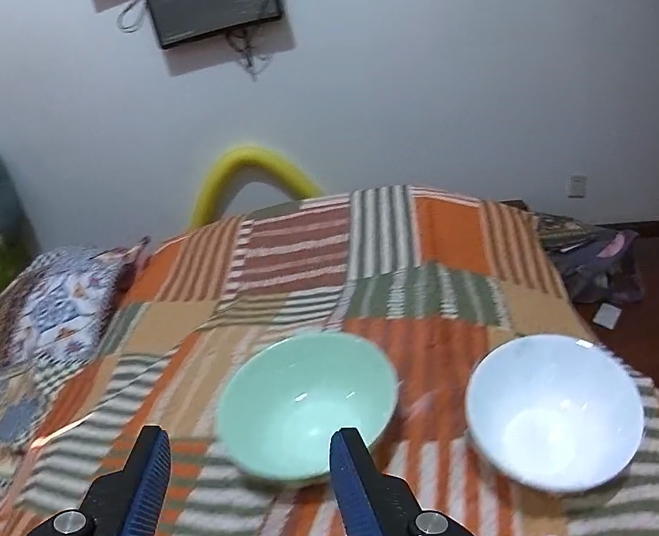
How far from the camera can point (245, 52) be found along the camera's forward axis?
1266 mm

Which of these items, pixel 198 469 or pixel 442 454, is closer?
pixel 442 454

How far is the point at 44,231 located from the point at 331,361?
1604 mm

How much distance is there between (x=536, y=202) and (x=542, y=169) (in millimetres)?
137

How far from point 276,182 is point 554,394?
1.274 meters

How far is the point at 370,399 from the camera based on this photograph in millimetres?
336

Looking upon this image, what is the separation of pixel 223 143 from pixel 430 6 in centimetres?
84.4

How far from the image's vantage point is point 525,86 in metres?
1.357

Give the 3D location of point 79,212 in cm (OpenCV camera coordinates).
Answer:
(-93.4, -24.0, 146.7)

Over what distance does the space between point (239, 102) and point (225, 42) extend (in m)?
0.209

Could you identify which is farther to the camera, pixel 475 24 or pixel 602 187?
pixel 602 187

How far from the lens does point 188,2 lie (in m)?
1.101

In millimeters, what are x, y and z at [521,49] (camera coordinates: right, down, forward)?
(695, -772, 1288)

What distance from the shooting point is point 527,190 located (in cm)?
155.3

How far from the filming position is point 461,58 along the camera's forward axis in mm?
1309

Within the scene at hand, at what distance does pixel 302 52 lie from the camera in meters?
1.281

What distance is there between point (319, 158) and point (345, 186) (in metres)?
0.135

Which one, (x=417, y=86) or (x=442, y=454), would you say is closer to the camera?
(x=442, y=454)

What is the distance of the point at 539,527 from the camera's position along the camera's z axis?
23.5 cm

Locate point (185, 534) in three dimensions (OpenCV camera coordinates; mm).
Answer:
(-106, 205, 279)

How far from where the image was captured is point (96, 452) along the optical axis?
0.372 metres

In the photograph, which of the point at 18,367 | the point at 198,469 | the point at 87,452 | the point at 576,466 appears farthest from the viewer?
the point at 18,367

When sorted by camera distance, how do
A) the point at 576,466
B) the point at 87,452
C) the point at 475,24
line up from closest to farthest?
the point at 576,466, the point at 87,452, the point at 475,24
